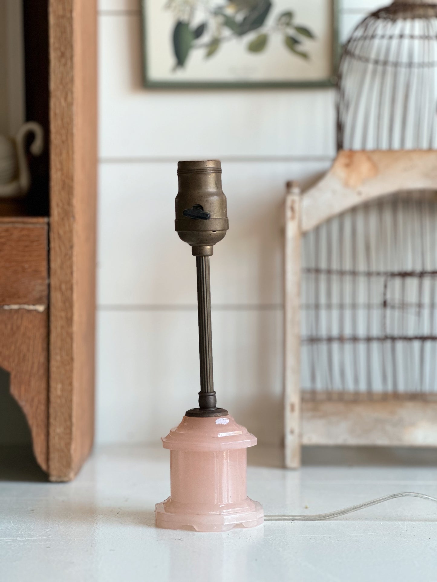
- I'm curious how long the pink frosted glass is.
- 8.5 centimetres
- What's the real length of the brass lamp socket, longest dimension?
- 7.1 centimetres
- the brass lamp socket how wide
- 3.8 centimetres
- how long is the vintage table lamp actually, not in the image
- 27.7 centimetres
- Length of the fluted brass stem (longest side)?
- 10.5 centimetres
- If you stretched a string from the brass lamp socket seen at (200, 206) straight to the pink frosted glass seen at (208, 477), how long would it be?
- 20.4 centimetres
